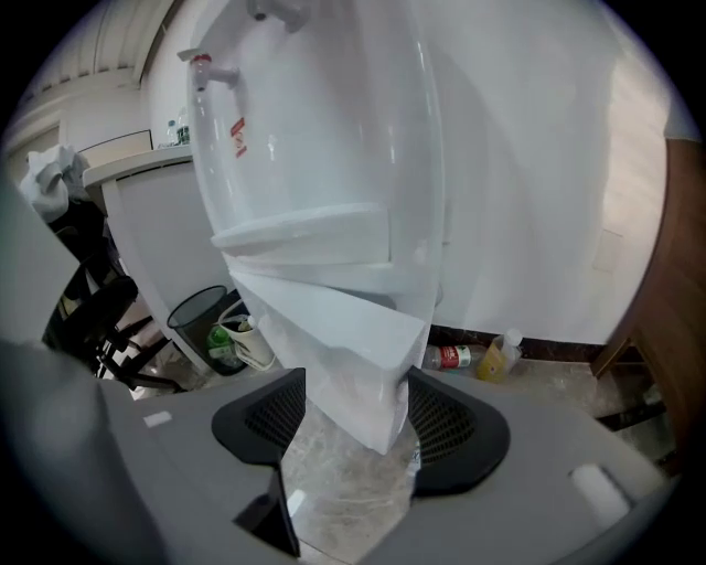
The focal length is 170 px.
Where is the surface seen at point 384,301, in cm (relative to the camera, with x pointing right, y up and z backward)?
(2.4, -1.4, -13.0)

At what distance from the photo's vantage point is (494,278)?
11.90 inches

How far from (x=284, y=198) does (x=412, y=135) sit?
0.121 metres

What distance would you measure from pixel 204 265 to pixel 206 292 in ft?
0.350

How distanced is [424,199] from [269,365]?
0.494 meters

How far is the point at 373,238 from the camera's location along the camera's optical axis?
0.094 meters

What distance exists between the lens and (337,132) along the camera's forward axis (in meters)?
0.090

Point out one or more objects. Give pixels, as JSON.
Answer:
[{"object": "door", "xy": [343, 353]}]

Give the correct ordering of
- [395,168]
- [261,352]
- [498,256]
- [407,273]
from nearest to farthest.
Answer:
1. [395,168]
2. [407,273]
3. [498,256]
4. [261,352]

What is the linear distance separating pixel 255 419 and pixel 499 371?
485mm

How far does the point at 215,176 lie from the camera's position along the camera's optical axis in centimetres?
15.8

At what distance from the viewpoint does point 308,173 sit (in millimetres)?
116

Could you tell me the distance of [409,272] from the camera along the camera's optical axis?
9.8 cm

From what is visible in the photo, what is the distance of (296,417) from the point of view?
7.7 cm

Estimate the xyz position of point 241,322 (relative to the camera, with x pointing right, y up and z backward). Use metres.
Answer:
(-0.325, -0.112, -0.421)

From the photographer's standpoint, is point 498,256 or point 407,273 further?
point 498,256

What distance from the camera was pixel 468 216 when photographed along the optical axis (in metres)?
0.272

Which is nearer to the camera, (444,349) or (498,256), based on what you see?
(498,256)
